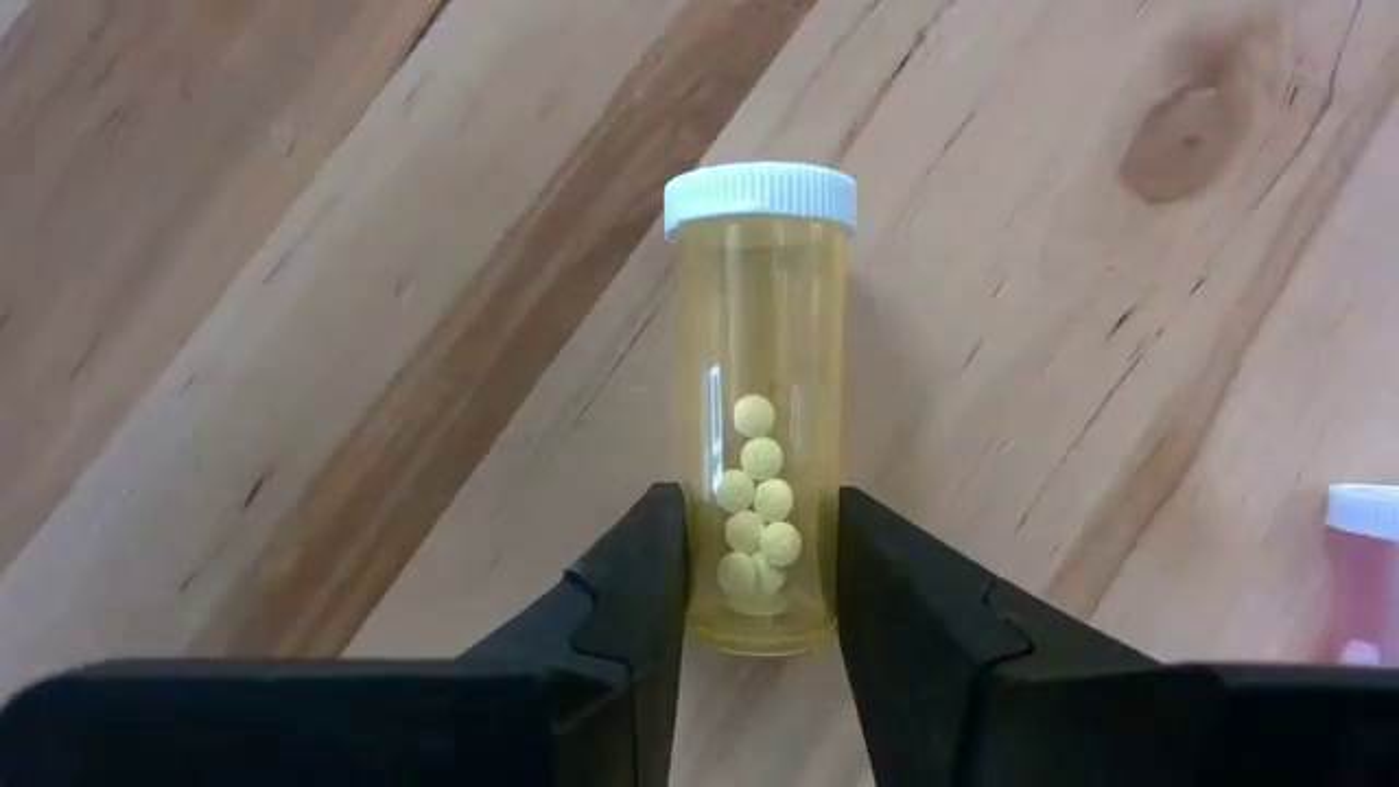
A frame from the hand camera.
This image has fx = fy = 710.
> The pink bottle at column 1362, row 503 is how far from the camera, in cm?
About 11.5 cm.
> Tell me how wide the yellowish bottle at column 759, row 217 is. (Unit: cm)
About 2.2 cm.
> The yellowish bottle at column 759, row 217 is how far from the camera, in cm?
About 9.0 cm.
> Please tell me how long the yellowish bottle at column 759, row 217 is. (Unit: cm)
About 6.3 cm.
